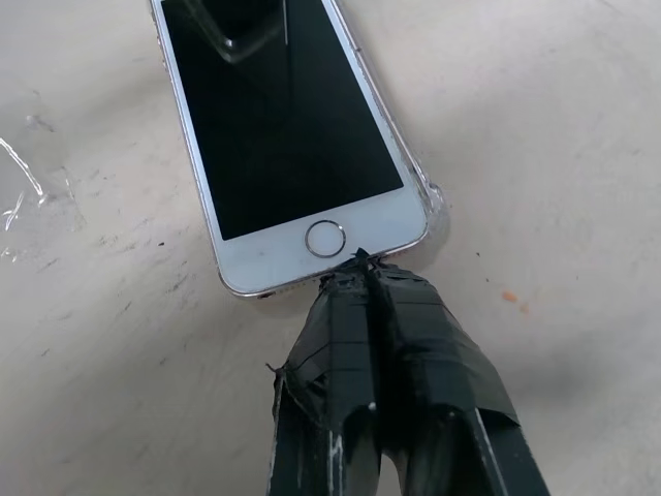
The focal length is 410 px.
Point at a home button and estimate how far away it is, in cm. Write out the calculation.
Pixel: (324, 237)
Endpoints: (305, 239), (345, 239)
Apparent span = 345 - 305 = 40 px
Physical span ~ 1.1 cm
Distance from the camera = focal length * physical span / apparent span = 410 * 1.1 / 40 = 11.3 cm
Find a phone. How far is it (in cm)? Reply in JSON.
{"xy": [306, 183], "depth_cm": 11.6}
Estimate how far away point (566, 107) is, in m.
0.138
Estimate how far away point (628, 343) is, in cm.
11.2
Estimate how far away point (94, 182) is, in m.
0.133
